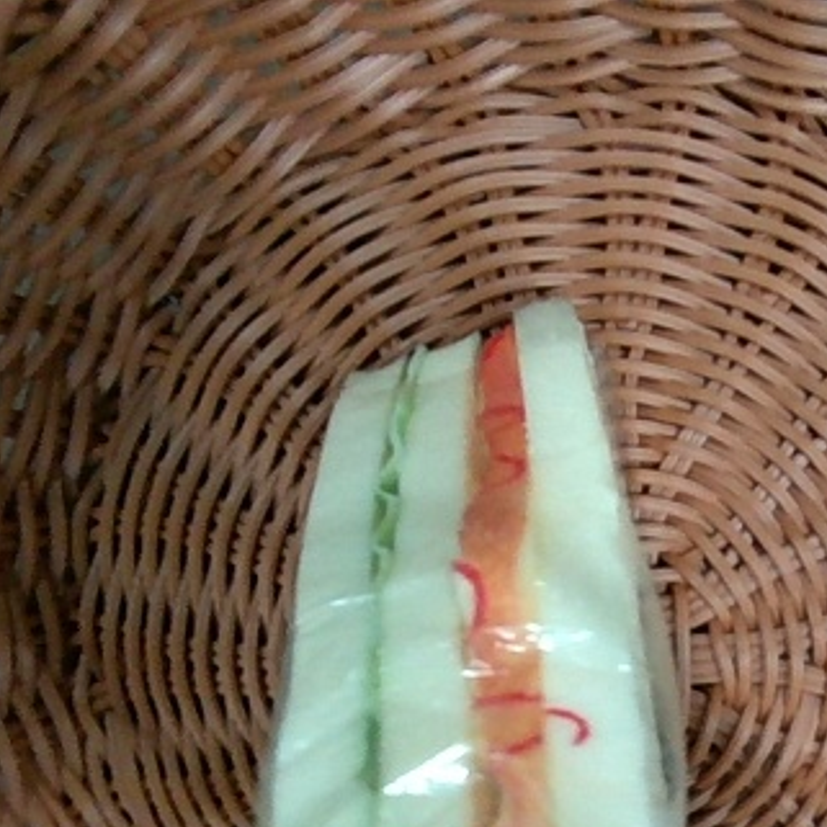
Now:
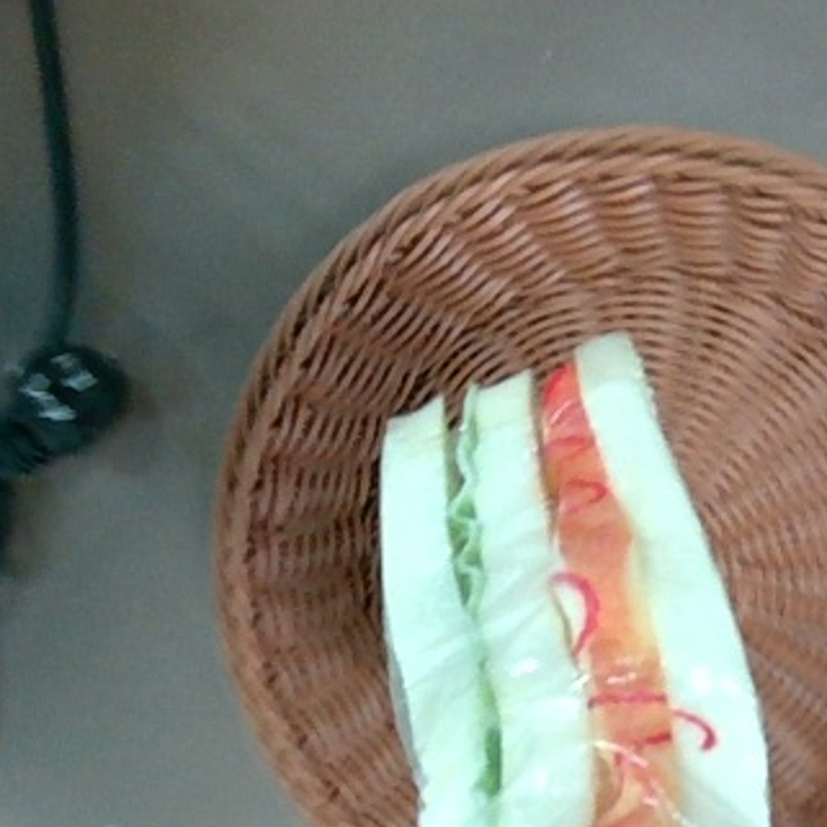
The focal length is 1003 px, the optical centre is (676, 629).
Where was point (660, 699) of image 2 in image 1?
moved
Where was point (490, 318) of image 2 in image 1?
[362, 138]
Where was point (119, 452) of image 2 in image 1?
out of view
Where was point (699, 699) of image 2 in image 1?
moved
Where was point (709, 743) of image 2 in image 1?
moved
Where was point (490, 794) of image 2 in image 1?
moved
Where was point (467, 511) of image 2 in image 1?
moved
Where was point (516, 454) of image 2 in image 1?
moved
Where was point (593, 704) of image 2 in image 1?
moved
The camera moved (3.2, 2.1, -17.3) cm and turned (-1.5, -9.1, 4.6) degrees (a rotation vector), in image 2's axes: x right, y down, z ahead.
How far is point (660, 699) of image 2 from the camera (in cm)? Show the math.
In image 1: it moved, so can't triangulate
Depth by eye ≈ 12.8 cm
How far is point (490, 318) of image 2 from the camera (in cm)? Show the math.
In image 1: (362, 138)
Lens distortion: small
Corrected for the turn = (362, 138) rotated by (1.5, 9.1, -4.6) degrees = (489, 145)
Parallax in y = 145 - 318 = -173 px
Pixels from centre = 145 - 629 = -484 px
Depth = (focal length · move down - pixels from centre · move ahead) / parallax = (1003 · 2.1 - (-484) · (-17.3)) / (-173) = (2106.3 - 8373.2) / (-173) = -6266.9 / (-173) = 36.2 cm
